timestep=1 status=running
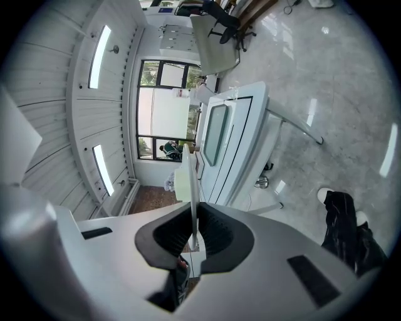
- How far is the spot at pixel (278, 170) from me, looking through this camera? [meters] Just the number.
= 0.83
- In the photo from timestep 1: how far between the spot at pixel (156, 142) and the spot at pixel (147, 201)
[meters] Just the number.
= 2.27
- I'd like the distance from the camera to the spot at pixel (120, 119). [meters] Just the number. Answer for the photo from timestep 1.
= 2.43
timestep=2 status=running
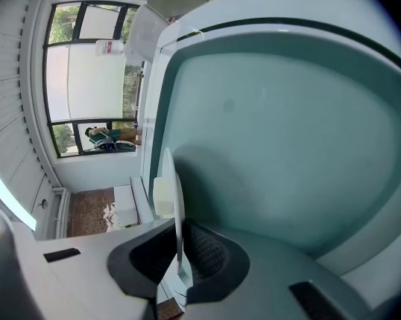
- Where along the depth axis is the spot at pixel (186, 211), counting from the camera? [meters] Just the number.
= 0.16
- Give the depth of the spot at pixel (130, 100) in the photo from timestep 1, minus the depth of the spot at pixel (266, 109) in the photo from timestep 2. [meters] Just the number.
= 2.26
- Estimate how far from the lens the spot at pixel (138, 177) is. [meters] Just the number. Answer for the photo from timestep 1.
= 3.60
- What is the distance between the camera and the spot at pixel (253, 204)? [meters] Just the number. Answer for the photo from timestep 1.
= 1.11
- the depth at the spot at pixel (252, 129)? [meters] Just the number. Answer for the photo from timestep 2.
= 0.08
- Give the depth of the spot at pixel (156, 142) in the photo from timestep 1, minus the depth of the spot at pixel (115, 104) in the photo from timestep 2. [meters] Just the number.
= 1.38
